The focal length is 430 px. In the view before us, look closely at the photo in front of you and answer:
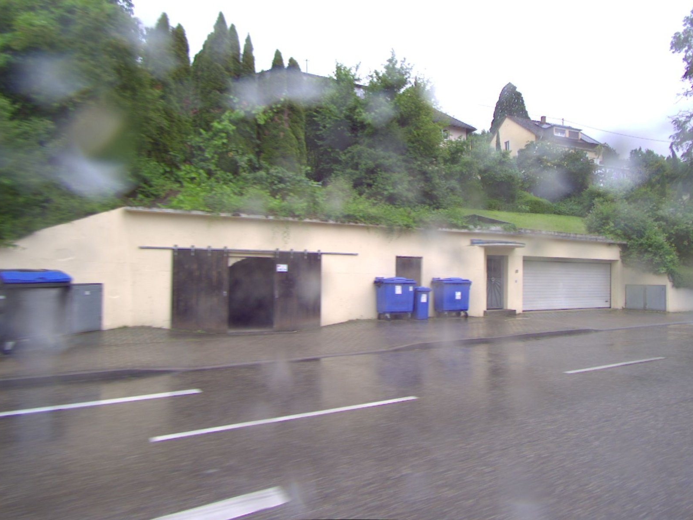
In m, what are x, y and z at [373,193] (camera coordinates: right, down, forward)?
(1.00, -2.39, 16.01)

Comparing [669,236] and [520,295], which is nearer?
[520,295]

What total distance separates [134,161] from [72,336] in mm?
5611

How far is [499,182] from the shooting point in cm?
3466

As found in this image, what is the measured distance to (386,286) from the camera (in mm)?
13597

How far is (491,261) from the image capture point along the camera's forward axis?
1695cm

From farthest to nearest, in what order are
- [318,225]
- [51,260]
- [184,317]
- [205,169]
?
[205,169], [318,225], [184,317], [51,260]

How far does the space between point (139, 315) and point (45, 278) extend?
11.2 feet

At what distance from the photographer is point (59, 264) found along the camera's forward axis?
31.7ft

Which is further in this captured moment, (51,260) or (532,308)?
(532,308)

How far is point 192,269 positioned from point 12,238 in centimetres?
411

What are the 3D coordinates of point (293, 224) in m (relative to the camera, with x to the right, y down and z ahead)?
(-1.63, -1.04, 13.13)

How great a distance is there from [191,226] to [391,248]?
641 cm

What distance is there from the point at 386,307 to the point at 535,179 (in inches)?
1248

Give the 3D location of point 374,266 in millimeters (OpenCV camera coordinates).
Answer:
(953, 214, 14207)

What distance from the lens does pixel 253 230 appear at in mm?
12632

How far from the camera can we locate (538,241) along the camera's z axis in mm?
17322

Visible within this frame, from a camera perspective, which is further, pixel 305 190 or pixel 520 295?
pixel 520 295

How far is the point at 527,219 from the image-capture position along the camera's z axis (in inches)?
1085

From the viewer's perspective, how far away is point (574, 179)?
3894cm

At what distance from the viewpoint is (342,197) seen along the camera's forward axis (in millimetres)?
15239

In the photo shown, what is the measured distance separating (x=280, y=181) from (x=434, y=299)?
6614 millimetres

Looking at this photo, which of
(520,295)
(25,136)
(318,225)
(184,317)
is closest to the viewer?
(25,136)
